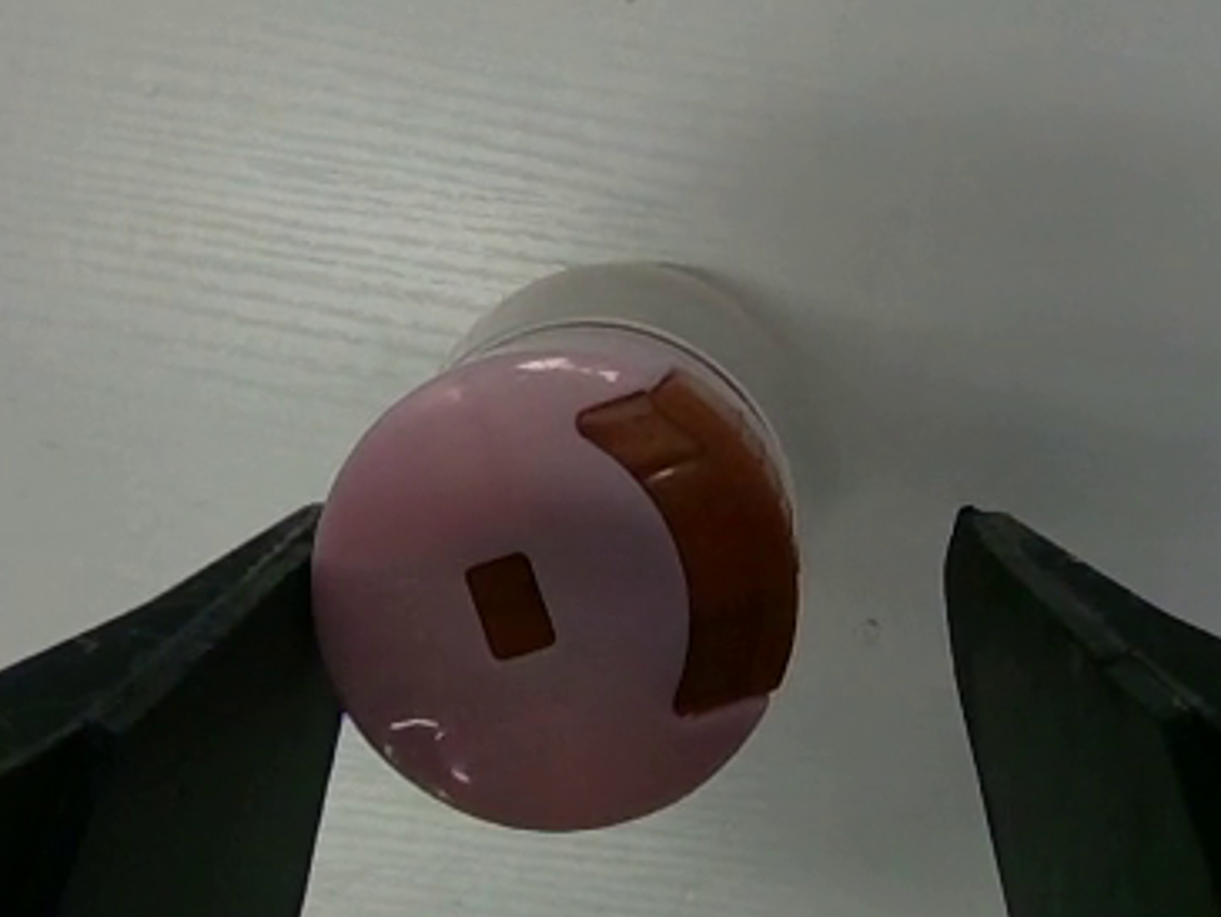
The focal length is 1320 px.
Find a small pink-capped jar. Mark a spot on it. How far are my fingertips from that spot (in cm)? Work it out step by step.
Where the fingertips would meet: pixel (647, 527), depth ≈ 14.9 cm
Small pink-capped jar: pixel (560, 547), depth ≈ 12.3 cm
Ahead = object depth - fingertip depth = 12.3 - 14.9 = -2.6 cm
Right of the fingertips ≈ -0.8 cm
Down from the fingertips ≈ -0.2 cm
Total distance = √(ahead² + right² + down²) = √((-2.6)² + (-0.8)² + (-0.2)²) = 2.7 cm
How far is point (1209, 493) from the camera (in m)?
0.226
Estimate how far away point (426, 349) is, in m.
0.231
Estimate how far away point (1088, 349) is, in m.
0.225
